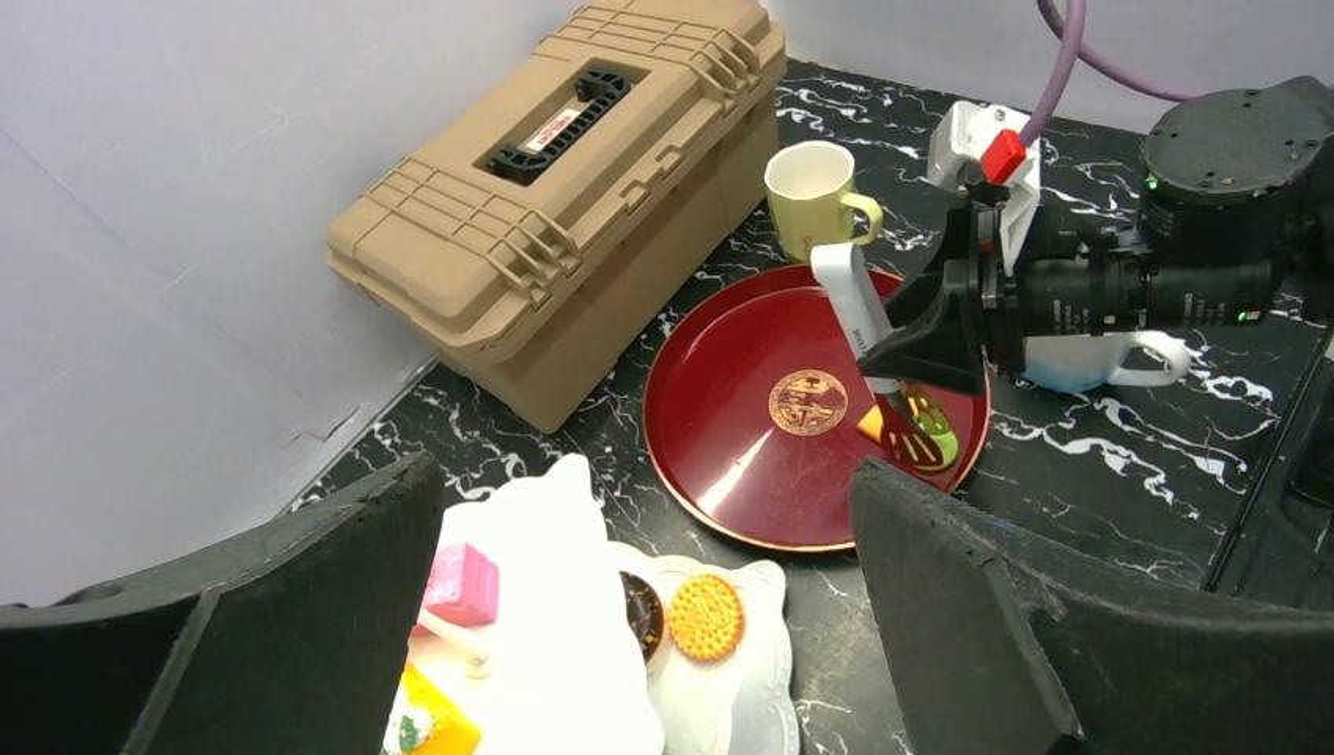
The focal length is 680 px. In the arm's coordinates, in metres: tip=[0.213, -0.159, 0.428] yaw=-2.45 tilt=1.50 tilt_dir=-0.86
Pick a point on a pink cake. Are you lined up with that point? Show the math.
Pink cake: at (460, 596)
Going straight down, the gripper lands at: (786, 740)
Gap right in the image ~ -0.117 m
Gap up in the image ~ 0.024 m
Image right, in the arm's axes = (cos(yaw), sin(yaw)) = (cos(-2.45), sin(-2.45)) = (-0.770, -0.638)
Image up, in the arm's axes = (-sin(yaw), cos(yaw)) = (0.638, -0.770)
Move = gap right * image right + gap up * image up = -0.117 * (-0.770, -0.638) + 0.024 * (0.638, -0.770) = (0.105, 0.056) m
New position = tip + move = (0.213, -0.159) + (0.105, 0.056) = (0.318, -0.103) m
Length of the move = sqrt(0.105**2 + 0.056**2) = 0.119 m
Lined up (within 0.02 m)? 0.119 >= 0.02, so no
